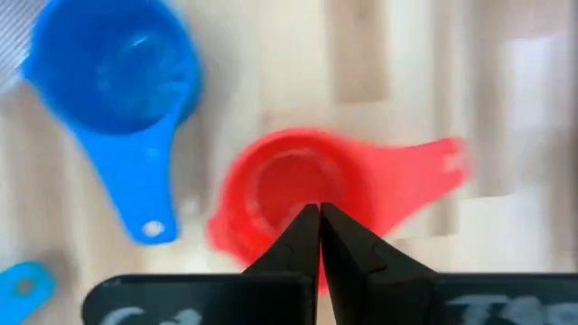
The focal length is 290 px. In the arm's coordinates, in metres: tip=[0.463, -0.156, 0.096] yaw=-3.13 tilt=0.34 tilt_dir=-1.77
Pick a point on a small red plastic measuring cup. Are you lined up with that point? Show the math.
Small red plastic measuring cup: pixel (305, 166)
Spot straight below the gripper: (299, 194)
Offset right in the image ~ 0.003 m
Offset up in the image ~ 0.018 m
Image right, in the arm's axes = (cos(yaw), sin(yaw)) = (cos(-3.13), sin(-3.13)) = (-1.000, -0.012)
Image up, in the arm's axes = (-sin(yaw), cos(yaw)) = (0.012, -1.000)
Move = offset right * image right + offset up * image up = 0.003 * (-1.000, -0.012) + 0.018 * (0.012, -1.000) = (-0.003, -0.018) m
Target = tip + move = (0.463, -0.156) + (-0.003, -0.018) = (0.460, -0.174) m
Length of the move = sqrt((-0.003)**2 + (-0.018)**2) = 0.018 m
Lined up (within 0.02 m)? 0.018 < 0.02, so yes
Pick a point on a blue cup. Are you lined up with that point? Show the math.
Blue cup: pixel (111, 67)
Spot straight below the gripper: (299, 194)
Offset right in the image ~ -0.119 m
Offset up in the image ~ 0.081 m
Image right, in the arm's axes = (cos(yaw), sin(yaw)) = (cos(-3.13), sin(-3.13)) = (-1.000, -0.012)
Image up, in the arm's axes = (-sin(yaw), cos(yaw)) = (0.012, -1.000)
Move = offset right * image right + offset up * image up = -0.119 * (-1.000, -0.012) + 0.081 * (0.012, -1.000) = (0.120, -0.080) m
Target = tip + move = (0.463, -0.156) + (0.120, -0.080) = (0.583, -0.236) m
Length of the move = sqrt(0.120**2 + (-0.080)**2) = 0.144 m
Lined up (within 0.02 m)? 0.144 >= 0.02, so no
